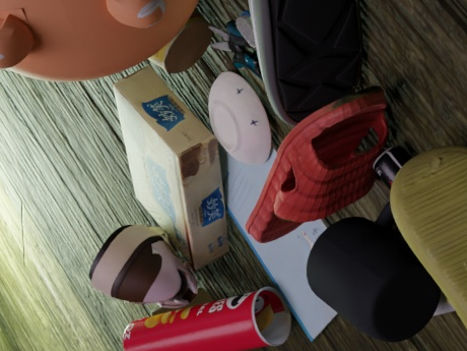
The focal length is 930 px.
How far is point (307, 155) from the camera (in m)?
0.786
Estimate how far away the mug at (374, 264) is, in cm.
81.1
